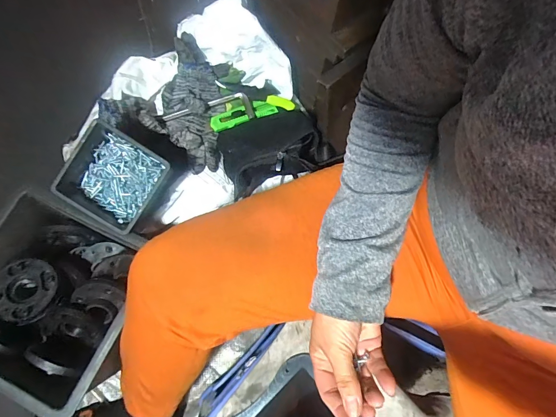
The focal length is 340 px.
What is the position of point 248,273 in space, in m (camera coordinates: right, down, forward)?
(-0.032, 0.069, 0.365)

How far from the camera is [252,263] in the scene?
36.5cm

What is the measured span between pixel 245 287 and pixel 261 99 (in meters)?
0.404

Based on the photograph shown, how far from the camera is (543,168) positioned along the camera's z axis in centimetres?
17.3

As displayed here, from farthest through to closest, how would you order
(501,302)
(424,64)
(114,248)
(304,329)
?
(114,248), (304,329), (501,302), (424,64)

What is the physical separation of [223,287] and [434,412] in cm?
34.8

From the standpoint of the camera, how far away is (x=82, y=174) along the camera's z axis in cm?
54.8

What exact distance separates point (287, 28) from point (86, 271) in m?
0.535

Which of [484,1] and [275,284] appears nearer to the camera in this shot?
[484,1]

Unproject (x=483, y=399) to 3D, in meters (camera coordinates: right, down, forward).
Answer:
(0.233, 0.217, 0.389)

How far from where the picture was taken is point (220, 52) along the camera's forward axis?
0.588 m

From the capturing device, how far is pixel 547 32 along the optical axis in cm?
15.3

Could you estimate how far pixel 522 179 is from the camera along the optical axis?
0.583 feet

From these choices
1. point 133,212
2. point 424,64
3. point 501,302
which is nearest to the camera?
point 424,64

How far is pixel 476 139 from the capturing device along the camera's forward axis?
0.622 ft

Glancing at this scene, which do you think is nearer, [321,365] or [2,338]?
[321,365]

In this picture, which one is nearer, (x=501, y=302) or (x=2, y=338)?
(x=501, y=302)

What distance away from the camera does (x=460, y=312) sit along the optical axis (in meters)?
0.387

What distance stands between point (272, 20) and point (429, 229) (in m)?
0.409

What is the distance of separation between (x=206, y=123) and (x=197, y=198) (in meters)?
0.135

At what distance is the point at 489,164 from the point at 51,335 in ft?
2.031

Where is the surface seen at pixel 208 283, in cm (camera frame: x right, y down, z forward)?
(-7.4, 8.0, 36.3)

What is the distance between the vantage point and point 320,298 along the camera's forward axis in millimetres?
341
